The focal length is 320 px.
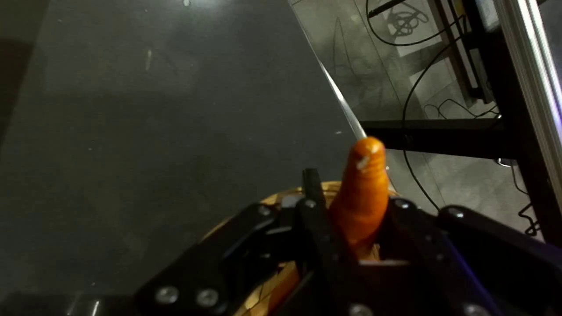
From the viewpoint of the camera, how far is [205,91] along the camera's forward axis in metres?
0.232

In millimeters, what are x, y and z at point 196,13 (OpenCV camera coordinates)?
(-60, -102, 227)

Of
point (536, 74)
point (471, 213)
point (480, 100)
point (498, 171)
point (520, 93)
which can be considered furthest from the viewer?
point (498, 171)

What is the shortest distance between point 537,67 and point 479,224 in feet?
1.120

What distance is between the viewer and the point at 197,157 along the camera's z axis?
23.3 centimetres

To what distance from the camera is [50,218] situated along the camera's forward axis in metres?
0.206

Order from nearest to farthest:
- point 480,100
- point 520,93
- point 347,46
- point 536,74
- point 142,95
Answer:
point 142,95, point 536,74, point 520,93, point 347,46, point 480,100

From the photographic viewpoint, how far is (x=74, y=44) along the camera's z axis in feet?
0.669

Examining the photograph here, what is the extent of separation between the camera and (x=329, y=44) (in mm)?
1256

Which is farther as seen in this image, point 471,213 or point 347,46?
point 347,46

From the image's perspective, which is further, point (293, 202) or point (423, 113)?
point (423, 113)

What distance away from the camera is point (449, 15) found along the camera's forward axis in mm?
1425

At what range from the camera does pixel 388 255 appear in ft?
0.413

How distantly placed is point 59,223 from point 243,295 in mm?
163

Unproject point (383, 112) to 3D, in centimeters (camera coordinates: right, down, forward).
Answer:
(43.0, -19.3, 136.3)

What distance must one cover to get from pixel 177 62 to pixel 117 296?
0.168 metres

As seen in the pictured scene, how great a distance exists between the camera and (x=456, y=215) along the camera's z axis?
12.0 centimetres

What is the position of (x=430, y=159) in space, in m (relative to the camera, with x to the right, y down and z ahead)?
(0.687, 0.009, 1.495)

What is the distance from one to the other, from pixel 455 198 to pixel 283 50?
5.246ft

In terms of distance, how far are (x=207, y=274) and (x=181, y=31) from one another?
7.39 inches

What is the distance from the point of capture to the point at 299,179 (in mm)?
261

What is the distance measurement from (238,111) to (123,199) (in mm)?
101

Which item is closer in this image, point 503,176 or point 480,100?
point 480,100
